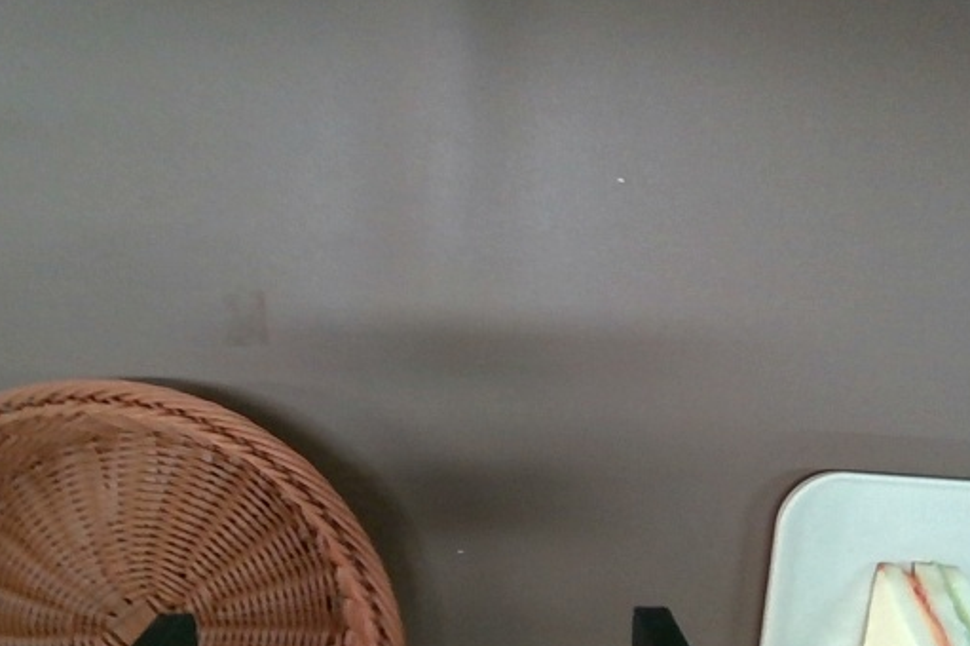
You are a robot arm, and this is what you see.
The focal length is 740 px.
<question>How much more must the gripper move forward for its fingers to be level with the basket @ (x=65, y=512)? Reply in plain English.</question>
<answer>In the gripper's forward direction, the gap from the tips to the basket @ (x=65, y=512) measures 24.1 centimeters.</answer>
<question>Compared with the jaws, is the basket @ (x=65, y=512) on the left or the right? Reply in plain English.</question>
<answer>Relative to the end effector, the basket @ (x=65, y=512) falls on the left.</answer>
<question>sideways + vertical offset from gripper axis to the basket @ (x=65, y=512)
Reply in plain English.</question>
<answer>The sideways and vertical offset from the gripper's axis to the basket @ (x=65, y=512) is 21.2 centimeters left and 7.9 centimeters down.</answer>
